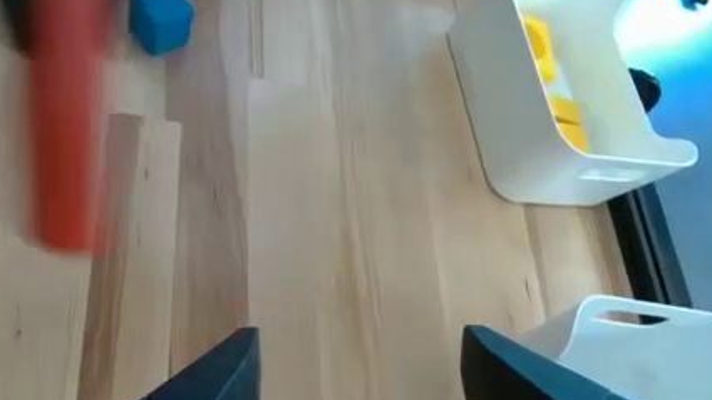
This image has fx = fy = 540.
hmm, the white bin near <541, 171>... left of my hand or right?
right
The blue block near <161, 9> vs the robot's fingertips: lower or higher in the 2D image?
higher
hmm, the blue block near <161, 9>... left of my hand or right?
left
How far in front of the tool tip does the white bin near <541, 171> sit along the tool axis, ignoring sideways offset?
0.290 m
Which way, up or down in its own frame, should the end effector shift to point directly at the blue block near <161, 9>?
up
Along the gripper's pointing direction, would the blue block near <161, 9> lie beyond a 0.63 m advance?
no
